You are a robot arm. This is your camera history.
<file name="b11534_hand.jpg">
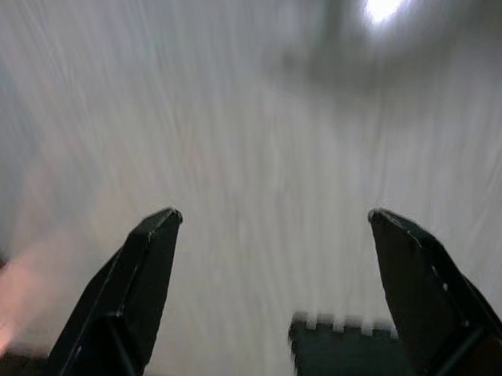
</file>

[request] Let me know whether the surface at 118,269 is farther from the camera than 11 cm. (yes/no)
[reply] No.
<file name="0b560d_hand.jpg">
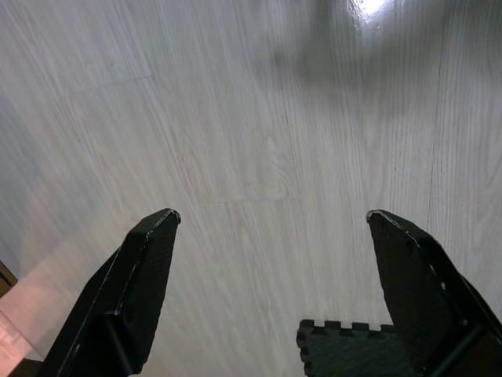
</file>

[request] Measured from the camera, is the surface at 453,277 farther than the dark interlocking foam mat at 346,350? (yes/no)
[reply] No.
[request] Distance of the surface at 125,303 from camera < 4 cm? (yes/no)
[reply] No.
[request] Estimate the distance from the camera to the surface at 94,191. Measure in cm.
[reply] 61.3 cm.
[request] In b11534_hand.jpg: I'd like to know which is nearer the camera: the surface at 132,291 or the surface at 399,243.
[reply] The surface at 132,291.
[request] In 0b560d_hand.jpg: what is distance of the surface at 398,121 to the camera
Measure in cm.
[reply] 40.6 cm.
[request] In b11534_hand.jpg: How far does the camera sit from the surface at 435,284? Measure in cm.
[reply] 7.2 cm.
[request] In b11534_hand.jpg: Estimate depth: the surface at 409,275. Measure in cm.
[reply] 8.4 cm.
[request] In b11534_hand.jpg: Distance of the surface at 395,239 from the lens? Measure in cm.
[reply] 9.4 cm.
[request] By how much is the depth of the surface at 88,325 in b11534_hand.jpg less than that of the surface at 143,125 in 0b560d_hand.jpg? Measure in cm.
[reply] 44.8 cm.
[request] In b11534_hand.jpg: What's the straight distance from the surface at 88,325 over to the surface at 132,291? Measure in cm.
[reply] 1.0 cm.
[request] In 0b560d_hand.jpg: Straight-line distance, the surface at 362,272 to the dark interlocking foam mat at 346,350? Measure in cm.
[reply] 23.0 cm.
